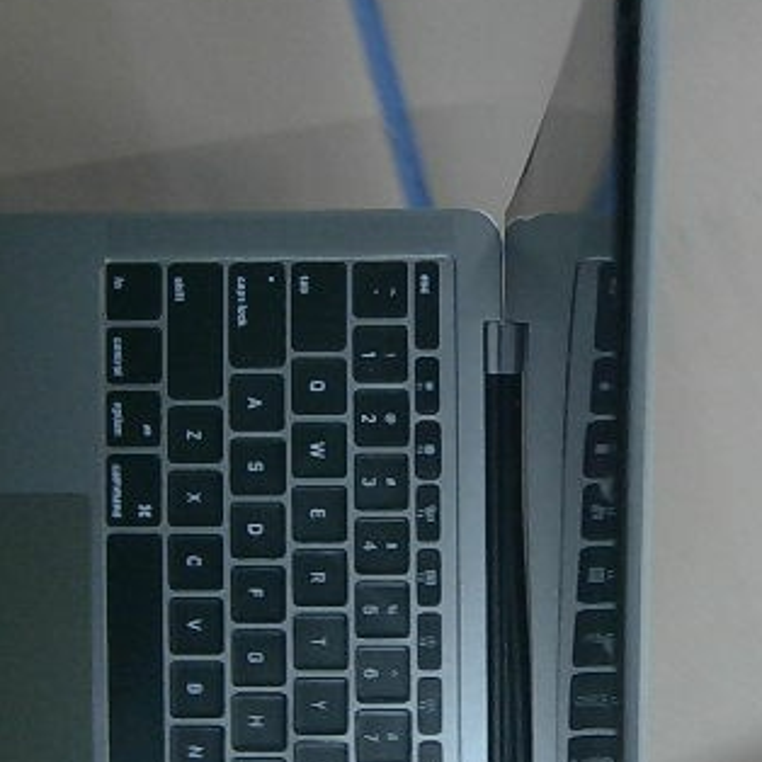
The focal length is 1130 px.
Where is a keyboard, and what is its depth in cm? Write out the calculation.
Pixel: (277, 428)
Edges: (107, 639), (449, 634)
Apparent size = sqrt((449 - 107)^2 + (639 - 634)^2) = 342 px
True size: about 10.8 cm
Distance from the camera = focal length * true size / apparent size = 1130 * 10.8 / 342 = 35.7 cm
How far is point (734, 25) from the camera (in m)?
0.44
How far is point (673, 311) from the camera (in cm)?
43.1
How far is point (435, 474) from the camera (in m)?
0.37
